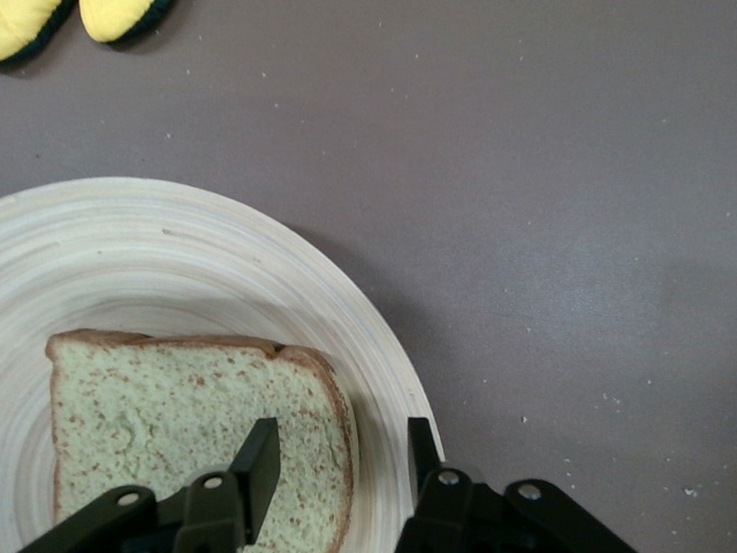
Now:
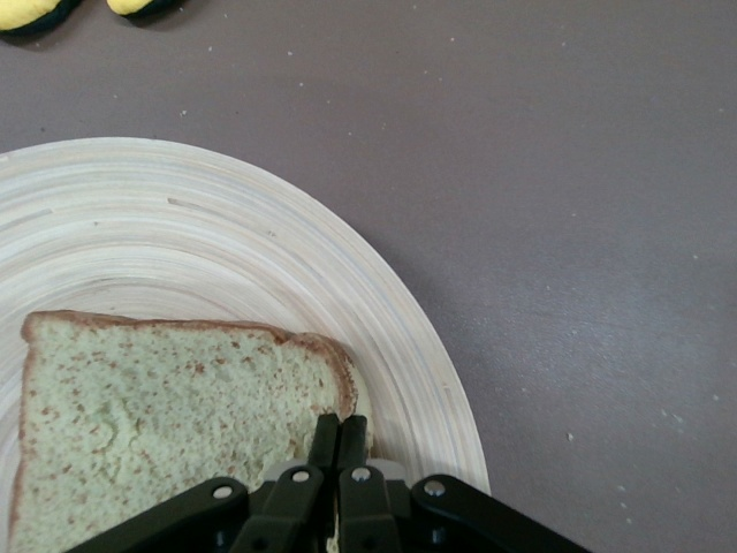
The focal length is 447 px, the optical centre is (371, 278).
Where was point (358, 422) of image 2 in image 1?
on the gripper
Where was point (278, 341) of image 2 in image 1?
[268, 357]
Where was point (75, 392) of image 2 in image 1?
[95, 403]
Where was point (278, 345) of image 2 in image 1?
[269, 360]
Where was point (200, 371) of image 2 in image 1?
[201, 383]
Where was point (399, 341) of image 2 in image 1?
[370, 352]
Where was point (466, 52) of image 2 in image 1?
[430, 68]
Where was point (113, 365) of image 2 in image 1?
[125, 380]
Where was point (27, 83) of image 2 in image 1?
[18, 111]
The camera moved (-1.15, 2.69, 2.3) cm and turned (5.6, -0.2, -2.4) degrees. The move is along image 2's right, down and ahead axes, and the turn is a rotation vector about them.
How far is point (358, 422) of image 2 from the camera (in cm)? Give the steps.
Same point in image 1: it moves with the camera, so can't triangulate
Estimated depth ~ 15.4 cm
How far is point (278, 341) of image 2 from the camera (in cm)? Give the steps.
Same point in image 1: (268, 357)
Lens distortion: small
Without the rotation = (268, 357) rotated by (-5.6, 0.2, 2.4) degrees = (263, 398)
Shift in y = 398 - 341 = 57 px
Pixels from centre = 398 - 278 = 120 px
Depth = (focal length * move down - pixels from centre * move ahead) / shift = (447 * 2.69 - 120 * 2.3) / 57 = (1202.43 - 276) / 57 = 926.43 / 57 = 16.3 cm
